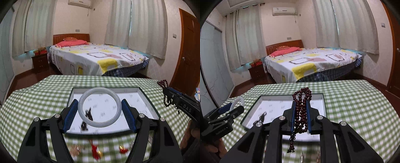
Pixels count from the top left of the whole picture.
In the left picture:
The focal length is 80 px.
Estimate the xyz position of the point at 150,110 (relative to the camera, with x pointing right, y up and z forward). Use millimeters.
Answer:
(212, -124, 254)

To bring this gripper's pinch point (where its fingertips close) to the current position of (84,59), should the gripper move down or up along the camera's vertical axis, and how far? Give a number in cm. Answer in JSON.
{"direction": "up", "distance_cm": 21.7}

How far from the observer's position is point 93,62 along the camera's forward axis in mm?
570

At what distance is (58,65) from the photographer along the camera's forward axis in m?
1.31

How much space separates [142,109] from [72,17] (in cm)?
293.3

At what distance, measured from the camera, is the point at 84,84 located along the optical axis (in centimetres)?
44.4

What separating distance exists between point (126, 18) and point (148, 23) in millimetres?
585

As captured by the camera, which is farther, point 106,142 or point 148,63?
point 148,63

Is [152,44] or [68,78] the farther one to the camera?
[152,44]

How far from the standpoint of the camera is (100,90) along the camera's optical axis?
0.13 m

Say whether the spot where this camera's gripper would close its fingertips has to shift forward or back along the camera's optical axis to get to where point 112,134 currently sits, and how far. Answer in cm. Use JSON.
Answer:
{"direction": "forward", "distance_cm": 4.7}

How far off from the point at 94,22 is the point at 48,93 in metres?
2.84

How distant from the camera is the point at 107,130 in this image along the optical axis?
201mm

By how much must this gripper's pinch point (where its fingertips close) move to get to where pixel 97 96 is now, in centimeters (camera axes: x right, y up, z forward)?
(-1.0, -3.4, 20.4)

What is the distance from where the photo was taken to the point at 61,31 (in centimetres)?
182.4

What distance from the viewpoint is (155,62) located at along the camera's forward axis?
134.5 centimetres

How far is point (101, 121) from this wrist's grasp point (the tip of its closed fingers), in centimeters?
14.0

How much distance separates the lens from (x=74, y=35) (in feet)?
7.09

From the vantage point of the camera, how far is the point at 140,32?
4.149 ft

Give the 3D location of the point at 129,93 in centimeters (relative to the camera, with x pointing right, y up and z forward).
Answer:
(14.8, -6.3, 36.5)

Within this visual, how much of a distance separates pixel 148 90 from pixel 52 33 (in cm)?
246.1

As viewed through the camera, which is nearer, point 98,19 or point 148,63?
point 148,63

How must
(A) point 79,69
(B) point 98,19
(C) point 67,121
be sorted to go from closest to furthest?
(C) point 67,121 < (A) point 79,69 < (B) point 98,19

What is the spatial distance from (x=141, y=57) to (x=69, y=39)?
6.154 ft

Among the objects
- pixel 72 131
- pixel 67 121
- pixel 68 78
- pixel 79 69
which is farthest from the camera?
pixel 79 69

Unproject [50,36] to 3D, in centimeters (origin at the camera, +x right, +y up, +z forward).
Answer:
(-140.1, 124.5, 158.1)

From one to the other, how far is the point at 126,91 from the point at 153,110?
0.552 ft
